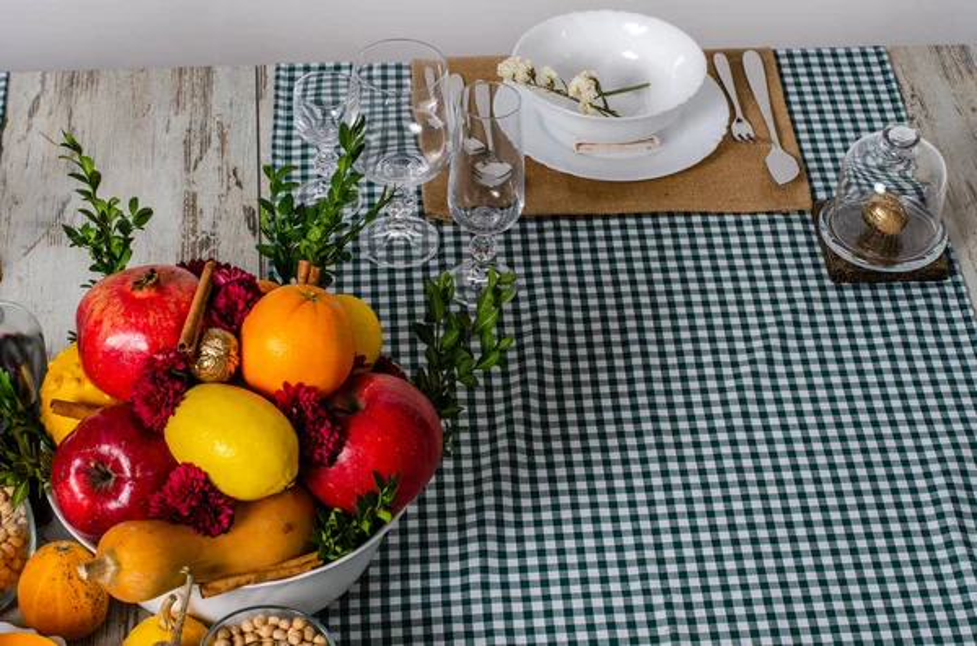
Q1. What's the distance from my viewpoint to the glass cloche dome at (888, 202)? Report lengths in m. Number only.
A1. 1.66

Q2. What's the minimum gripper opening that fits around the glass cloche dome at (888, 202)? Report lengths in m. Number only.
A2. 0.10

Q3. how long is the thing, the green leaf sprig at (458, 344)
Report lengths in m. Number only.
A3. 0.14

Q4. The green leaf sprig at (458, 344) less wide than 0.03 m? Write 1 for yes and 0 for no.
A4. 0

